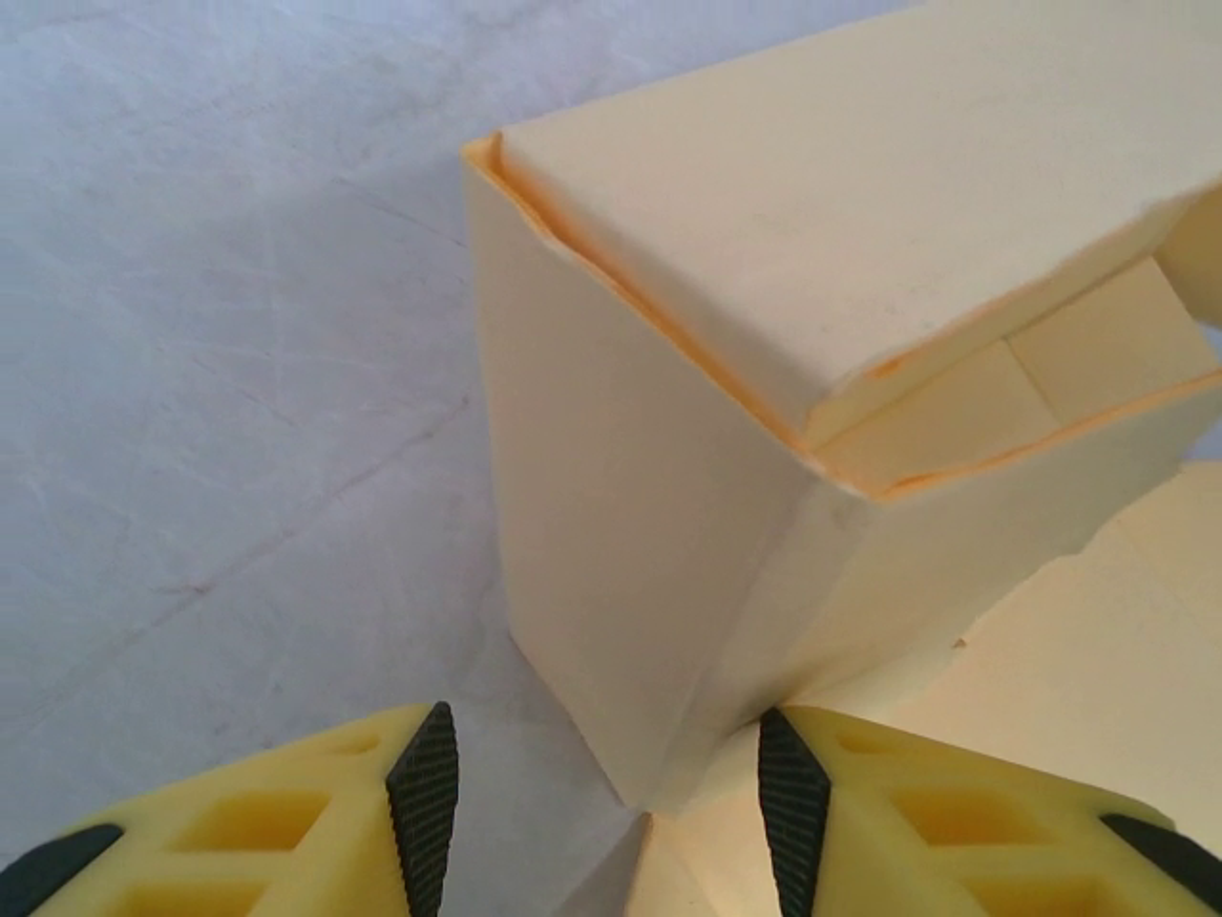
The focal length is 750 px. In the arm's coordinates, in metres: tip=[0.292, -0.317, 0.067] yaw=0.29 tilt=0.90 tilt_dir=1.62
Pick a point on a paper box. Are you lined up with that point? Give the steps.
Paper box: pixel (707, 310)
Where the gripper would land if lowered vertically: (527, 756)
Error right in the image ≈ -0.010 m (measured in the arm's xy plane; from this camera angle, the point appears right of the landing spot)
Error up in the image ≈ 0.027 m
Image right, in the arm's axes = (cos(yaw), sin(yaw)) = (cos(0.29), sin(0.29)) = (0.958, 0.286)
Image up, in the arm's axes = (-sin(yaw), cos(yaw)) = (-0.286, 0.958)
Move = error right × image right + error up × image up = -0.010 × (0.958, 0.286) + 0.027 × (-0.286, 0.958) = (-0.017, 0.023) m
New position = tip + move = (0.292, -0.317) + (-0.017, 0.023) = (0.275, -0.294) m
Distance to move = √((-0.017)² + 0.023²) = 0.029 m
Lined up (within 0.02 m)? 0.029 ≥ 0.02, so no
